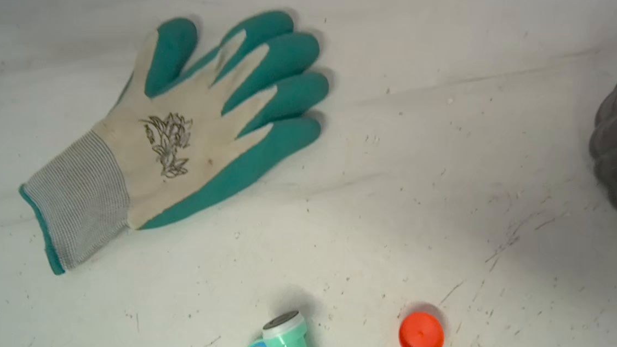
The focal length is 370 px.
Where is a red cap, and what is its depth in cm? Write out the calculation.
Location: (419, 329)
Endpoints: (399, 336), (444, 336)
Apparent size = 444 − 399 = 45 px
Actual size ≈ 2.7 cm
Depth = focal length × actual size ÷ apparent size = 370 × 2.7 ÷ 45 = 22.2 cm
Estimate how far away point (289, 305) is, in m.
0.240
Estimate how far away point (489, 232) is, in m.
0.230
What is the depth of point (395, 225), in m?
0.238
